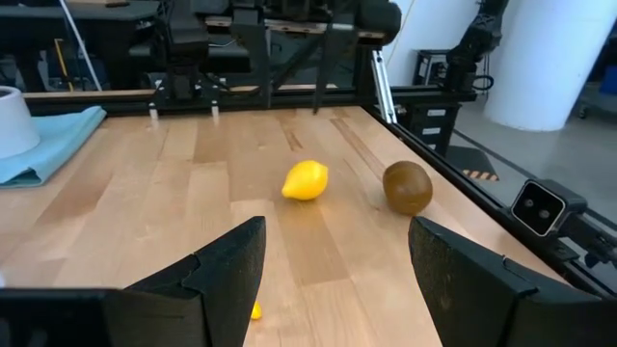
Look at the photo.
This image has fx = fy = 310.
* **further back: point x=573, y=130 or point x=392, y=115:** point x=573, y=130
* **distance to point x=482, y=140 minus distance to point x=305, y=43:** 2.29m
* **real distance point x=419, y=41 to point x=498, y=176:** 1.90m
* **range to point x=458, y=318:** 0.08m
* **point x=419, y=41 camera distance:** 3.44m
